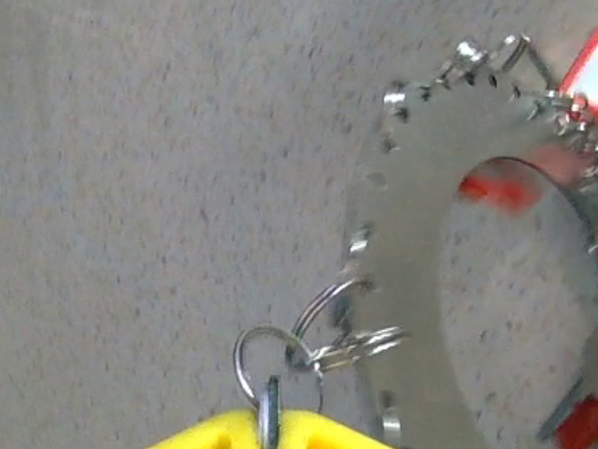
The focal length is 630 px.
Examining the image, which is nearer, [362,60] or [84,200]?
[362,60]

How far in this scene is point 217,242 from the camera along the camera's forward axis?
13.06 inches

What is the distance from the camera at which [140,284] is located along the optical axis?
365mm

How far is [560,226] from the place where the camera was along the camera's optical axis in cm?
23.2

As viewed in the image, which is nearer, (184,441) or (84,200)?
(184,441)

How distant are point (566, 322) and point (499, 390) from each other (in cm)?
3.5

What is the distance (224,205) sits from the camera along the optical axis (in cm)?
33.3

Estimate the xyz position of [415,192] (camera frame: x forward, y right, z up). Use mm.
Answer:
(149, 27, 8)

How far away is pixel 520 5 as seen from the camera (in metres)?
0.25

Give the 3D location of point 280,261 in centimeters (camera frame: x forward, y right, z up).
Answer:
(30.6, -0.9, -1.8)

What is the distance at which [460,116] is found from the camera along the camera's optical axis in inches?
6.54

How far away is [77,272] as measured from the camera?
1.324 ft

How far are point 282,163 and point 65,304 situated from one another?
19.3 cm

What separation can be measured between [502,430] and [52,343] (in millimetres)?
298

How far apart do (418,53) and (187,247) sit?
0.16 metres

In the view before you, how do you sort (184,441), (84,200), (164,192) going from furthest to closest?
(84,200) → (164,192) → (184,441)

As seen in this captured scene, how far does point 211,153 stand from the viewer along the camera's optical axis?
0.34m

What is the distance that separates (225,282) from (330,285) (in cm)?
6.5

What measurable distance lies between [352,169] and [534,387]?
0.389 feet

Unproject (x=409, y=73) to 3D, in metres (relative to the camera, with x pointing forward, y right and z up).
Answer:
(0.278, 0.048, 0.066)

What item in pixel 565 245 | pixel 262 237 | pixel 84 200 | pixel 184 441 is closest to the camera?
pixel 184 441

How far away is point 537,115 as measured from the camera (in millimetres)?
186

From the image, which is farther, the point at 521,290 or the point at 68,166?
the point at 68,166
